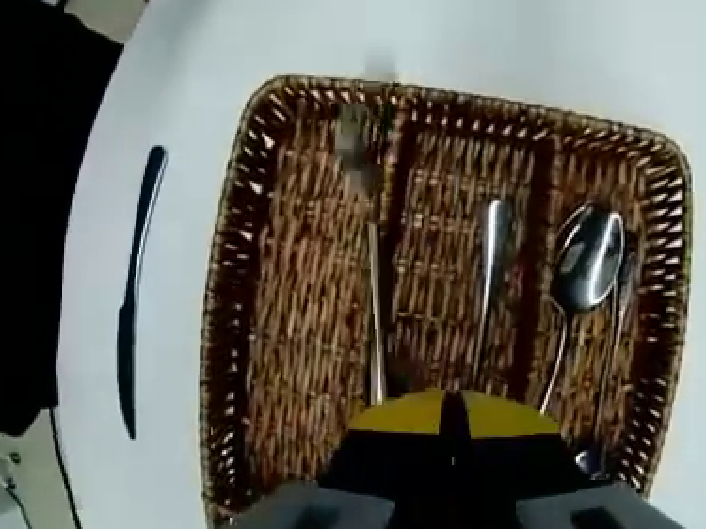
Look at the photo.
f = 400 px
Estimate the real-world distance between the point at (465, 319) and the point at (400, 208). 3.0 inches.
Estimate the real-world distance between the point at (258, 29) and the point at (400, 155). 6.8 inches.
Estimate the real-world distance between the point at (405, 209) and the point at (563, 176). 3.9 inches.
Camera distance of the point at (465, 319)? 8.7 inches.
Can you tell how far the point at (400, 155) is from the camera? 8.1 inches.
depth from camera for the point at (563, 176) 8.4 inches.
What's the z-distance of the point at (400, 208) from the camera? 9.1 inches.
